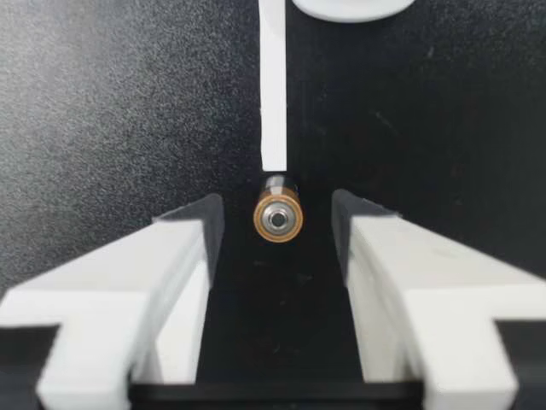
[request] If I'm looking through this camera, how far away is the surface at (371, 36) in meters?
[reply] 0.188m.
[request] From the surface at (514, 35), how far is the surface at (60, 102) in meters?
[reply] 0.161m.
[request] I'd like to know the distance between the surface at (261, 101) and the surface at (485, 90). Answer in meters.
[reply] 0.079m.
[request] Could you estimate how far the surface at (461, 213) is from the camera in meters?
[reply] 0.199m.
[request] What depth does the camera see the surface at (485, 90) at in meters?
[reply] 0.191m.
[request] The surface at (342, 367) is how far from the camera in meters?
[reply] 0.212m.
